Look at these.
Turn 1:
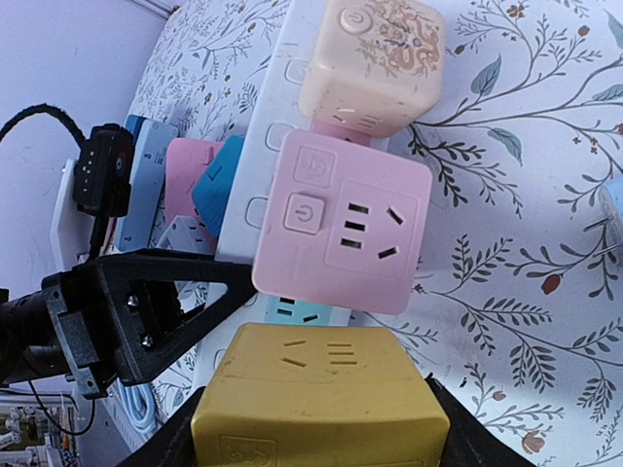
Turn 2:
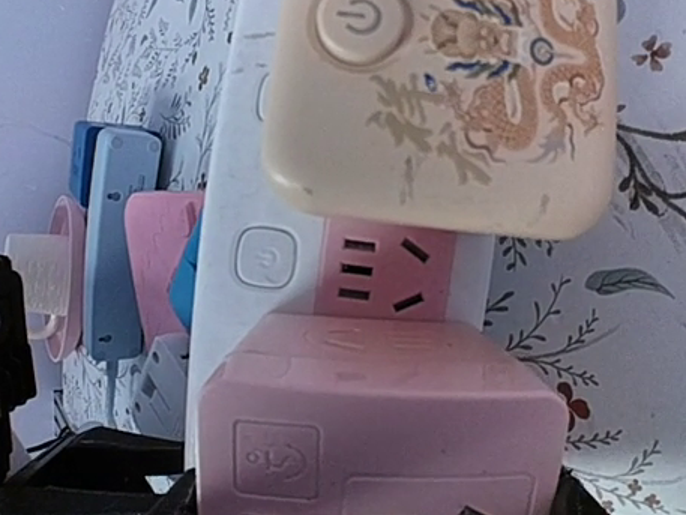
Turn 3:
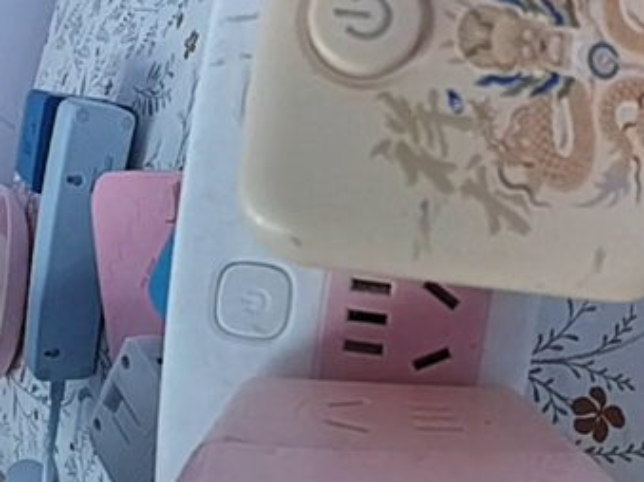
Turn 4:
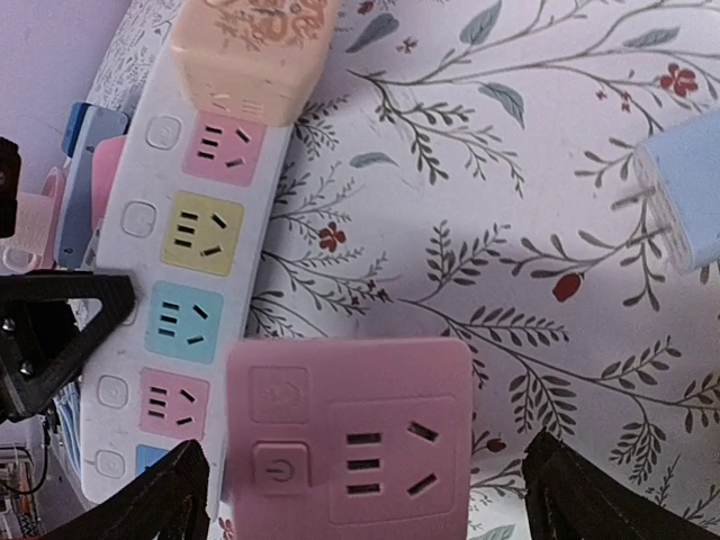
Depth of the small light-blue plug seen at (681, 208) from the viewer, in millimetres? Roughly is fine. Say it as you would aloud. Seventy-eight millimetres.
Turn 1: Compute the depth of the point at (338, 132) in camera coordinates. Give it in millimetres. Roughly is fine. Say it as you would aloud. One hundred sixty-one millimetres.
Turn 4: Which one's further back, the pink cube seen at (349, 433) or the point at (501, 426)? The point at (501, 426).
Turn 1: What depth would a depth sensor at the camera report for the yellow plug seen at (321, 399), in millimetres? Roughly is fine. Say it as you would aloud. Seventy millimetres.
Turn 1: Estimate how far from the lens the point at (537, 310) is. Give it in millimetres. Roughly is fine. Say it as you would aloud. One hundred thirty-one millimetres.
